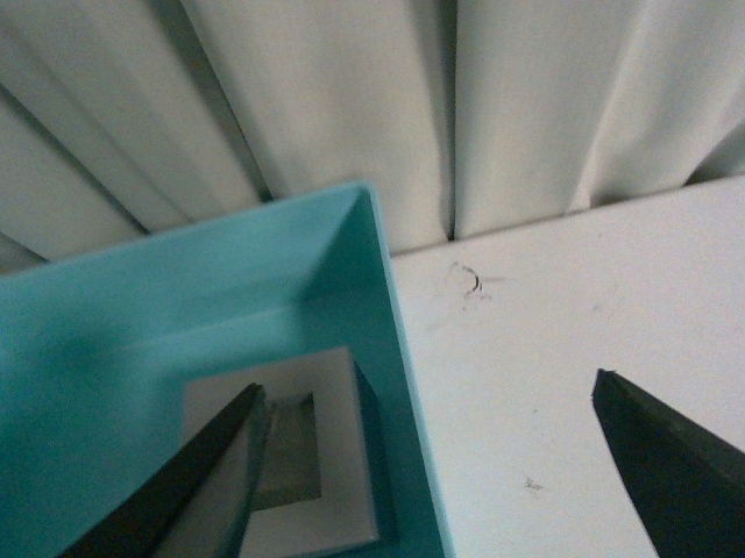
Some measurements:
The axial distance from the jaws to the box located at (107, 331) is 20.6 centimeters.
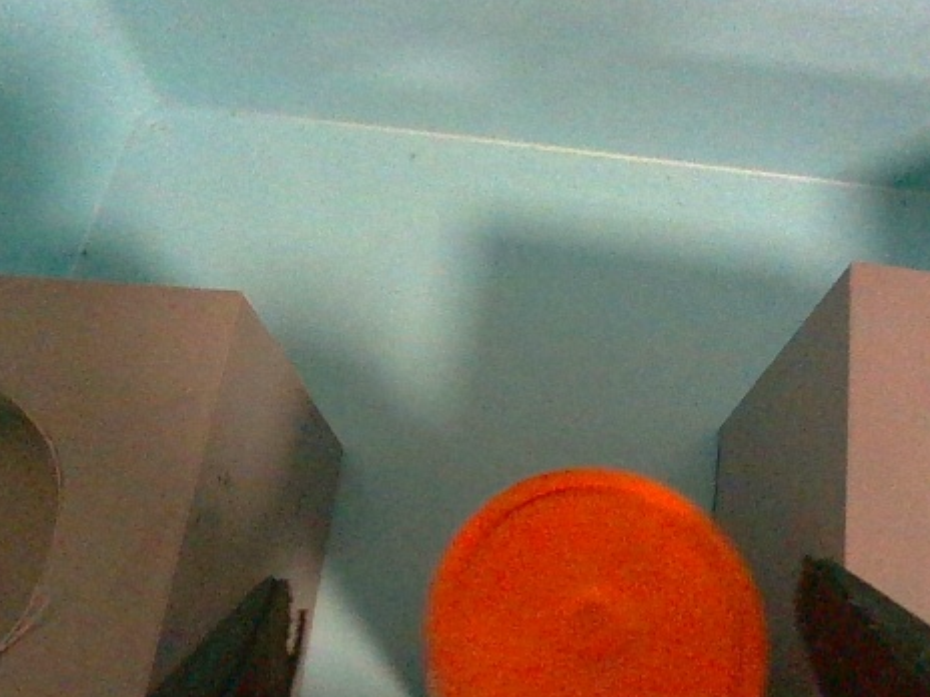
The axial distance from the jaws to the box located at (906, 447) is 2.1 centimeters.
